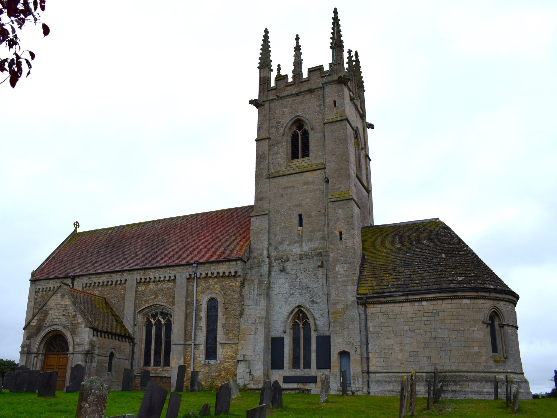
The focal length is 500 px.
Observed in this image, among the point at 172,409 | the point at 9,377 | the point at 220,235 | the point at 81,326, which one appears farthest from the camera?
the point at 220,235

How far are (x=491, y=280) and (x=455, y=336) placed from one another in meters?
3.26

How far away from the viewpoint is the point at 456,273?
23539mm

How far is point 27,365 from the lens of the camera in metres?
26.4

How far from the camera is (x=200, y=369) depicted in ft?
87.3

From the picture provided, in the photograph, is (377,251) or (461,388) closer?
(461,388)

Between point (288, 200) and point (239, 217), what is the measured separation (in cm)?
516

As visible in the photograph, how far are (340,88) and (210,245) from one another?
12.2 meters

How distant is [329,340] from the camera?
24835 mm

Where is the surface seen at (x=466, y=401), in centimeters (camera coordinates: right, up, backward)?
(748, -766, -1992)

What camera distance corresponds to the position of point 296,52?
32299 millimetres

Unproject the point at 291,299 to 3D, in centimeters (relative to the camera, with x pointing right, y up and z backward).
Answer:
(67, -480, -2639)

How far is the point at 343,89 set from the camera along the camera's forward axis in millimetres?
29664

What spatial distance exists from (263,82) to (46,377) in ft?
70.6

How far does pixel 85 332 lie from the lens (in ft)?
83.5

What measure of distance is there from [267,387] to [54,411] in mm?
6767

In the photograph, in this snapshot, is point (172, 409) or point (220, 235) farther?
point (220, 235)

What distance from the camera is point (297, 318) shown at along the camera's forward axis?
1032 inches

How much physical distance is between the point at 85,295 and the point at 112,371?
190 inches

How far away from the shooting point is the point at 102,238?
3651cm

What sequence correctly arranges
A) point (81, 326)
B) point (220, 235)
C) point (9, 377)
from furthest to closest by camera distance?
point (220, 235) > point (81, 326) > point (9, 377)

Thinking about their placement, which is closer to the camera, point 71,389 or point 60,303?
point 71,389

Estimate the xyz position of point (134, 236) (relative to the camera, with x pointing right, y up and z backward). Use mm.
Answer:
(-10167, -1906, -35053)
